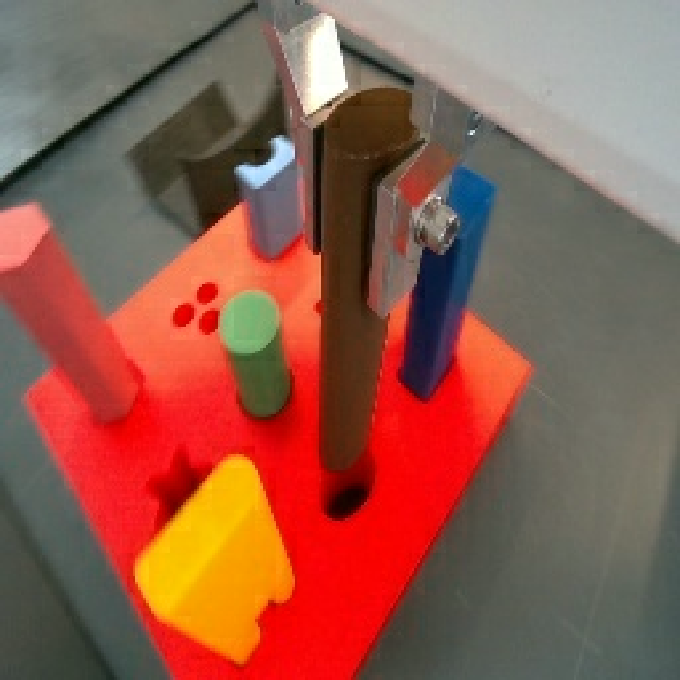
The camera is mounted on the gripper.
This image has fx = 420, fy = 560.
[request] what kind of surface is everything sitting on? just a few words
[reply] a smooth grey surface
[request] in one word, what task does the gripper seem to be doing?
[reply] insertion
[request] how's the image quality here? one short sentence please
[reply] it's a bit soft and low-res, but the main objects are easy to make out.
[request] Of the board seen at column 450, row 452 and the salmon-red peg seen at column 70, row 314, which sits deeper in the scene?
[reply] The board is further away.
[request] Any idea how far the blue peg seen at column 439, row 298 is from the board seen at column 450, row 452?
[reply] 76 mm
